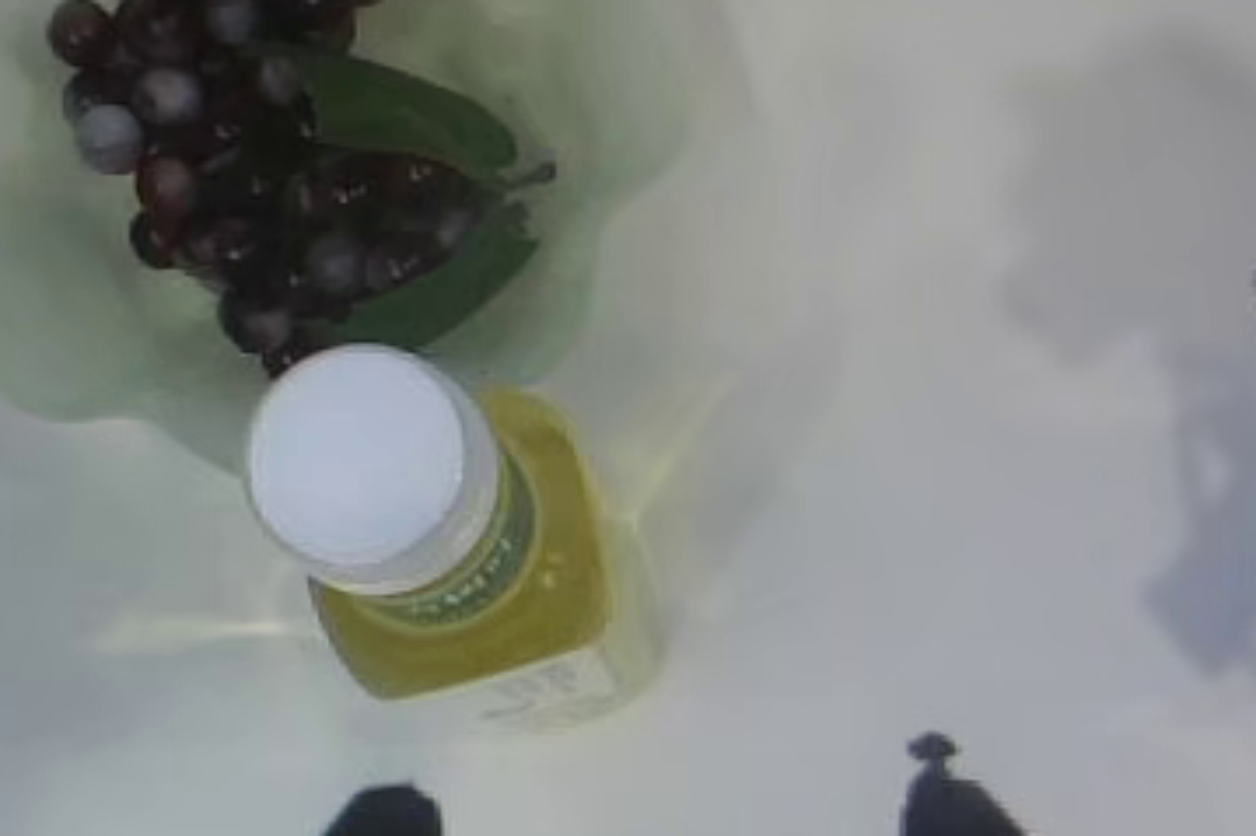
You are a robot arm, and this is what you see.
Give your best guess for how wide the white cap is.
1.7 in
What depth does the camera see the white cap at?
11.2 in
